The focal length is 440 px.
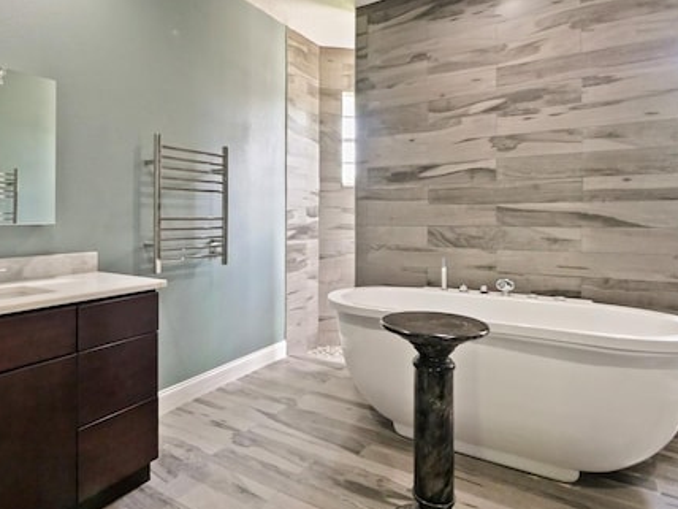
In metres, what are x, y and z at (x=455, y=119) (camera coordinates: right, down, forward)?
(0.78, -0.94, 3.06)

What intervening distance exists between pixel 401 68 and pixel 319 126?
1094 mm

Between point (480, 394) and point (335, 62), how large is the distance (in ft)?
10.4

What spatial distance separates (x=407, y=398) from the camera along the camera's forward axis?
2.32m

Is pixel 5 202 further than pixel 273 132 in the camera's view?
No

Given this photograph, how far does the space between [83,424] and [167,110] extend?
1746mm

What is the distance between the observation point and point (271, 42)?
3.33 metres

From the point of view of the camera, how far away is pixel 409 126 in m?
3.21

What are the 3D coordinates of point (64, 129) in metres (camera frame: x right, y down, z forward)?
(-1.34, -0.61, 1.96)

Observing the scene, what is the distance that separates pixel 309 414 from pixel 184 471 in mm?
834

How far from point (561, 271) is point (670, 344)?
41.6 inches

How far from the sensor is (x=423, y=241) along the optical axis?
323cm

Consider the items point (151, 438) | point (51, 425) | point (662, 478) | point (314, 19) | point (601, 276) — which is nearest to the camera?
point (51, 425)

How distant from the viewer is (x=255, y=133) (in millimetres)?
3247

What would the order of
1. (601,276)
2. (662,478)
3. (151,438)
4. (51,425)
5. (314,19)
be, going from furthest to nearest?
(314,19)
(601,276)
(662,478)
(151,438)
(51,425)

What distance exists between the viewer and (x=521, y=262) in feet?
9.73

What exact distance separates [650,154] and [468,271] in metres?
1.19

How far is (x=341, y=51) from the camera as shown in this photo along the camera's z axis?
406 cm

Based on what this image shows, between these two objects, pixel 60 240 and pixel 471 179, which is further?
pixel 471 179

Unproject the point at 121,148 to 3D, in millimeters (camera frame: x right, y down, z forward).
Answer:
(-1197, -582, 2246)

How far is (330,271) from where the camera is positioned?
13.9 ft

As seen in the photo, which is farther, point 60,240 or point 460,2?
point 460,2

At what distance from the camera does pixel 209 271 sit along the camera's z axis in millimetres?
2919
